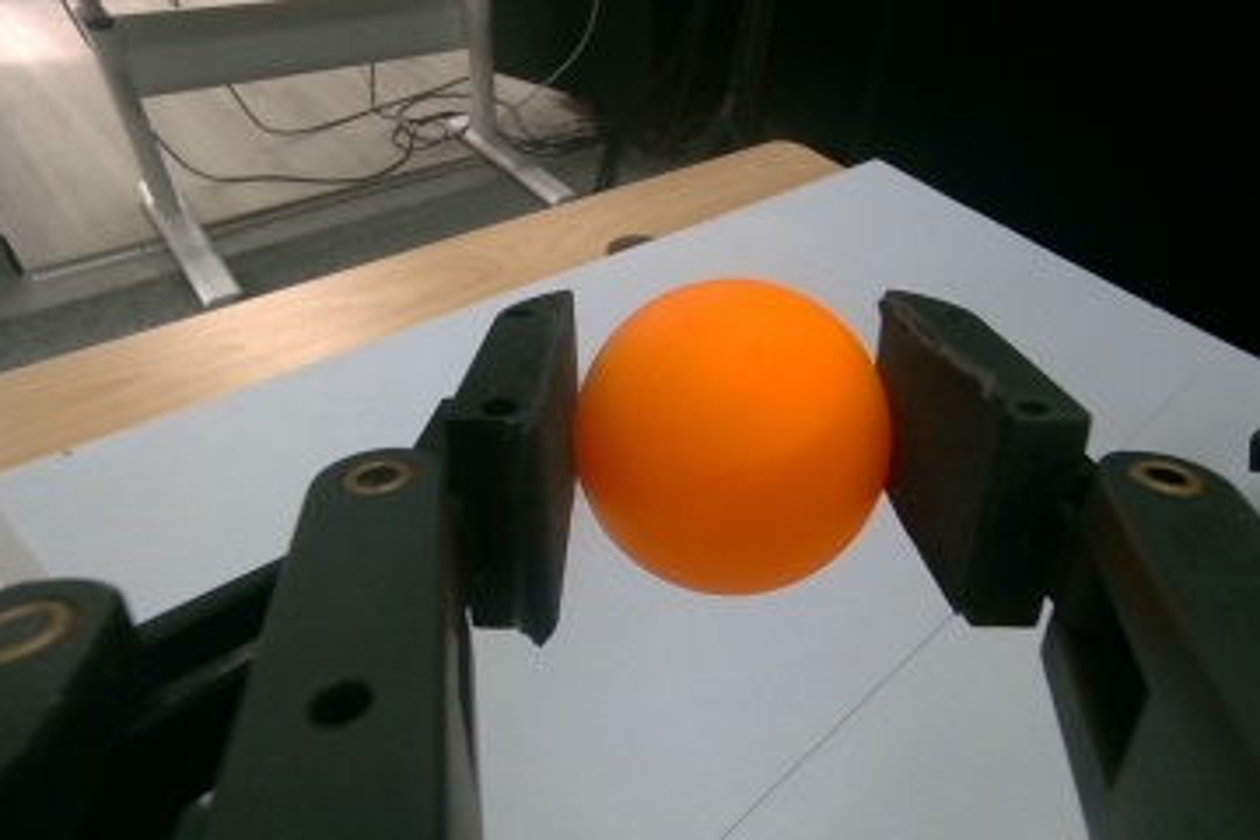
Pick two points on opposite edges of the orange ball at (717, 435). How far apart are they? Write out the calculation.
True span ≈ 4.2 cm
Edge pixels: (575, 435), (887, 435)
Apparent span = 887 - 575 = 312 px
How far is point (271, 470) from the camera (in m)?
0.340
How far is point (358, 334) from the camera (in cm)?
44.9
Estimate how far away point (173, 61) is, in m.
1.446
